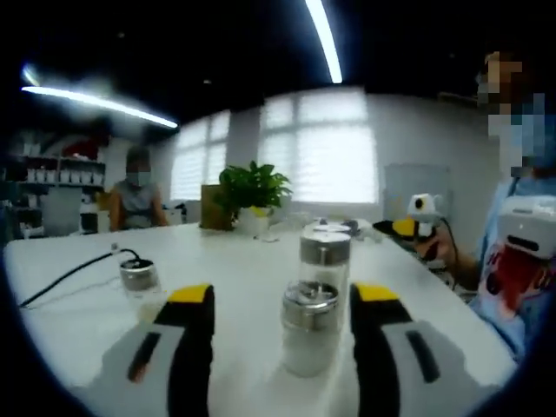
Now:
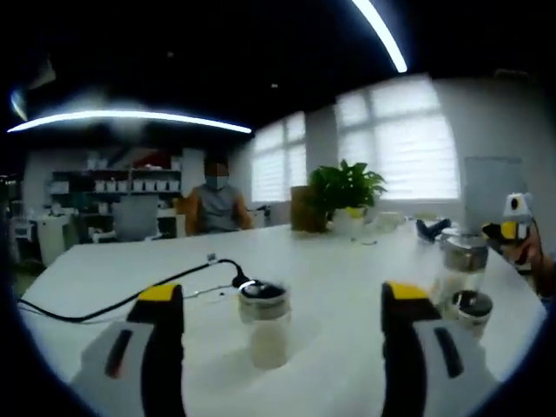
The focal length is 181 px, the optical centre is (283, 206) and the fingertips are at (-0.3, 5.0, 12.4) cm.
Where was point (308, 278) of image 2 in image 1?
[209, 273]
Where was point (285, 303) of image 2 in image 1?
[152, 275]
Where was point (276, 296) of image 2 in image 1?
[145, 268]
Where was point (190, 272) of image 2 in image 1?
[98, 258]
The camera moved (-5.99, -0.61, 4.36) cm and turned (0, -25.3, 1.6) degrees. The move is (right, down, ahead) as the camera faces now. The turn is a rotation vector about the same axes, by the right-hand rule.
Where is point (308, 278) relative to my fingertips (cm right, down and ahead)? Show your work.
Match in image 1: (209, 273)
Lens distortion: too large to triangulate
Estimated depth: about 36.4 cm
Right of the camera: about 5.5 cm
Down from the camera: about 15.5 cm
From the fingertips = (right, down, depth) - fingertips = (5.5, 15.5, 36.4) - (-0.3, 5.0, 12.4) = (5.8, 10.5, 24.0) cm
Between the fingers? no
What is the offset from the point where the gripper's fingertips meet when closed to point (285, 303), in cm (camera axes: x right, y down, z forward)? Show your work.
Match in image 1: (152, 275)
Lens distortion: too large to triangulate
Estimated depth: about 13.1 cm
Right of the camera: about 0.2 cm
Down from the camera: about 7.8 cm
From the fingertips = (right, down, depth) - fingertips = (0.2, 7.8, 13.1) - (-0.3, 5.0, 12.4) = (0.5, 2.8, 0.7) cm
Between the fingers? no
